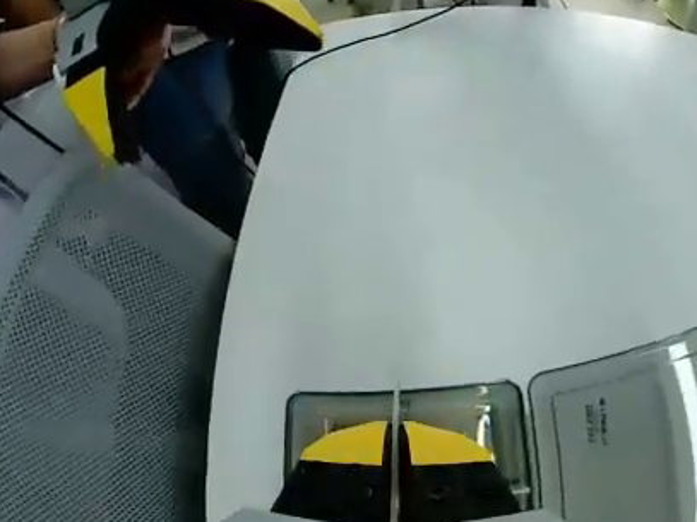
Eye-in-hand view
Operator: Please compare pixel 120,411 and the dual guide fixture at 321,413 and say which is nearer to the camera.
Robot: the dual guide fixture at 321,413
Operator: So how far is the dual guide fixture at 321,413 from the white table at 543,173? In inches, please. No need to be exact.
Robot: approximately 10 inches
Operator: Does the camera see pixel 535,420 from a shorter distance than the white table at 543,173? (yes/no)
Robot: yes
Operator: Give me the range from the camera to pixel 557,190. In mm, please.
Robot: approximately 255 millimetres
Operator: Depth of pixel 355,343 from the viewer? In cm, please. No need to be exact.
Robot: approximately 23 centimetres
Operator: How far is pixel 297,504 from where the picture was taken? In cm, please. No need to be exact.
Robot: approximately 6 centimetres
